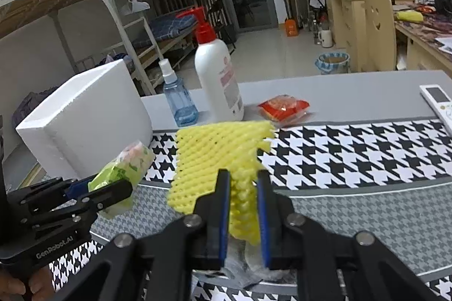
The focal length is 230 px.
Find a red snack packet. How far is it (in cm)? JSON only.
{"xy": [282, 109], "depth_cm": 34.7}
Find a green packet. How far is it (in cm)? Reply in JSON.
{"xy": [131, 165], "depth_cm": 18.8}
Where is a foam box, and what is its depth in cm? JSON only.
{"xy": [96, 113], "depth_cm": 27.1}
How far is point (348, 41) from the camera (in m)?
1.741
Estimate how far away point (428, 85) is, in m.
0.316
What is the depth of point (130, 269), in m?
0.052
